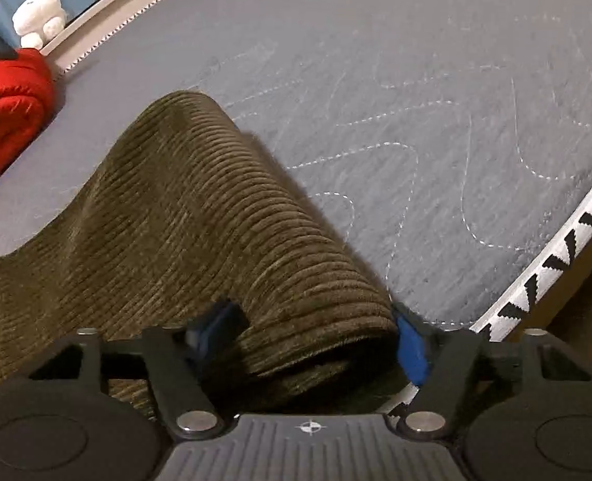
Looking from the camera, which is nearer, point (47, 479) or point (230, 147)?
point (47, 479)

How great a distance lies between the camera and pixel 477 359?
7.8cm

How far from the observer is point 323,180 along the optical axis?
0.792ft

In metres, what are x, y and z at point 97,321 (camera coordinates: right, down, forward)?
(-0.115, 0.048, 0.199)

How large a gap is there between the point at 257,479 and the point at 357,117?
0.253m

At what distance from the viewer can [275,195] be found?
0.190 meters

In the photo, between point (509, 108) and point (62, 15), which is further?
point (62, 15)

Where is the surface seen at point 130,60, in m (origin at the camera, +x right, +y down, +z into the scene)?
(-0.386, -0.406, 0.763)

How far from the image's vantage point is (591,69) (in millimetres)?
188

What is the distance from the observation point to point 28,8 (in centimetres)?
103.1

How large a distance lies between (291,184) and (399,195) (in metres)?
0.077

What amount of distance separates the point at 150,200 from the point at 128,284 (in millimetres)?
52

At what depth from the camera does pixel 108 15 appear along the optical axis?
114.6 cm

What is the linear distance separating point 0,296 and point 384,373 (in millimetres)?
339

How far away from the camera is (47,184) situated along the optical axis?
545 mm

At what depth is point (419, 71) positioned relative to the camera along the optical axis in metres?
0.264

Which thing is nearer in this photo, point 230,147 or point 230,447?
point 230,447

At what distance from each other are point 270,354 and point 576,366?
0.307 feet

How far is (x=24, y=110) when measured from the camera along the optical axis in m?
0.760

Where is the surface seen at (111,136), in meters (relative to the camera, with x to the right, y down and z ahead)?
(-0.269, -0.146, 0.501)

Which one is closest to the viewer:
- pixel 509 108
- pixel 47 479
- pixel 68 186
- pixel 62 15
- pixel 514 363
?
pixel 47 479

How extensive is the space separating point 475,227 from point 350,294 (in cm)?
8.5

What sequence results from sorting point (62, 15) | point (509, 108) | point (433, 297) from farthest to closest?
point (62, 15), point (509, 108), point (433, 297)
